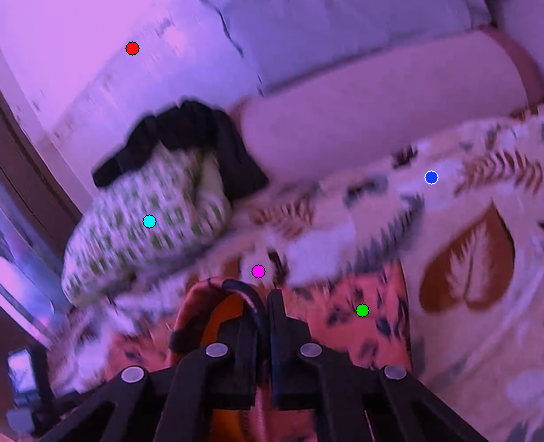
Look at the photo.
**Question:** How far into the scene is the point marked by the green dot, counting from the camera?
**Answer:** Approximately 26.4 cm

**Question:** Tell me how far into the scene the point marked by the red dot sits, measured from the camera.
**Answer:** Approximately 66.1 cm

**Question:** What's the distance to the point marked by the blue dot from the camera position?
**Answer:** Approximately 38.2 cm

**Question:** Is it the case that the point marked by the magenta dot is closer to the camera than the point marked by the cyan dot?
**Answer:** Yep

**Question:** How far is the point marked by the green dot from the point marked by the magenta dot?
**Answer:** Approximately 18.8 cm

